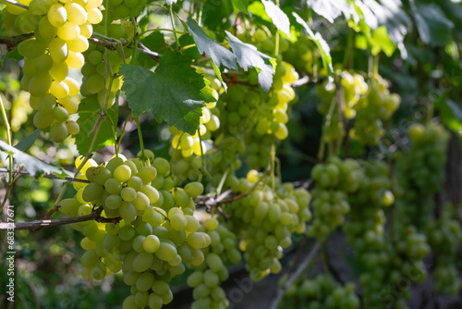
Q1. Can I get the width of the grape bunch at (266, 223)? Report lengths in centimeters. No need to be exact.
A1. 14 centimeters.

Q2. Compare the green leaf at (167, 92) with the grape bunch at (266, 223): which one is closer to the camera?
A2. The green leaf.

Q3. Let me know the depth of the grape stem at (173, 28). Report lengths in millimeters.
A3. 820 millimeters.

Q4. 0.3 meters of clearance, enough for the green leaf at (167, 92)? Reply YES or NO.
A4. YES.

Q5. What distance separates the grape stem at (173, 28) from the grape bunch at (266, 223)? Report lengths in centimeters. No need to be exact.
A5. 40 centimeters.

